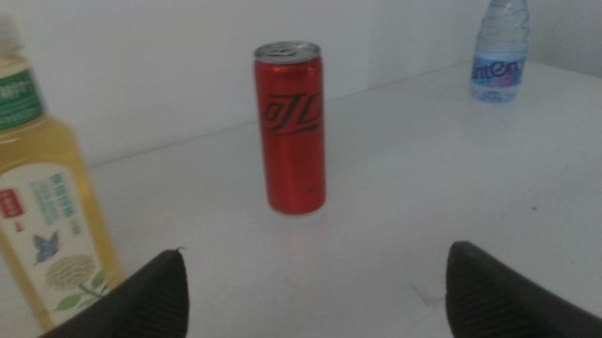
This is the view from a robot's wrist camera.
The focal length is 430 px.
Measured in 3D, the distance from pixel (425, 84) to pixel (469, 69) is 0.100 m.
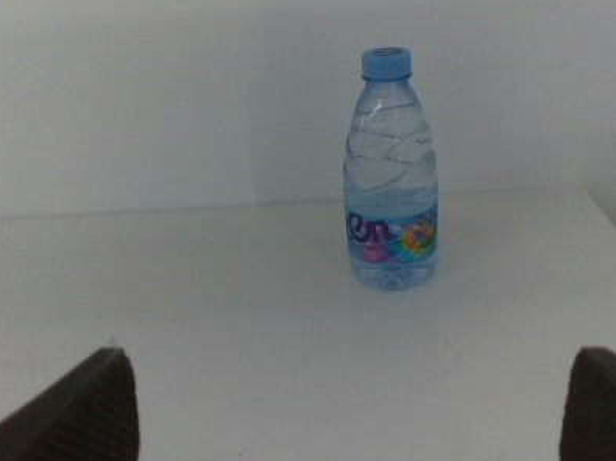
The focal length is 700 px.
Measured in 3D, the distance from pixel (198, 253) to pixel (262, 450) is 0.239 m.
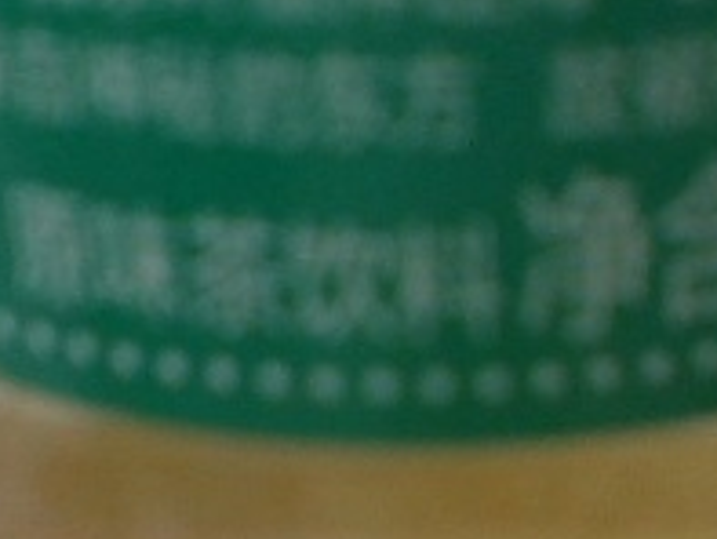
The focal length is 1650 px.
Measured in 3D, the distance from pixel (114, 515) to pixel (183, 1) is 0.088 m.
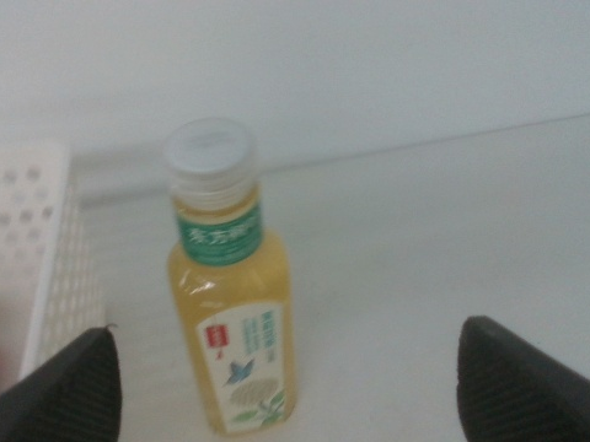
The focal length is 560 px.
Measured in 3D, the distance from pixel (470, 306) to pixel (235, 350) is 0.214 m.
